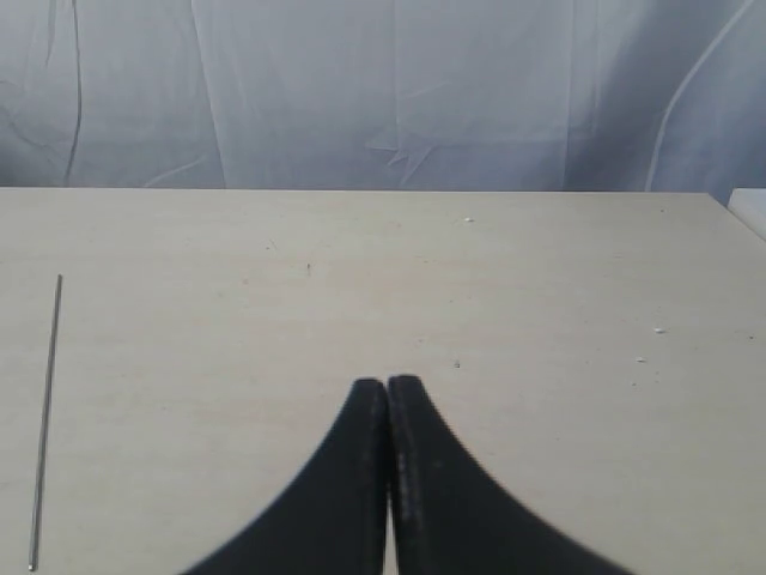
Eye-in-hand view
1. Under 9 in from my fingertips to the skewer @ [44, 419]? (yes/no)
no
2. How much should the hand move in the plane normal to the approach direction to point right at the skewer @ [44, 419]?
left by 8.7 in and down by 6.3 in
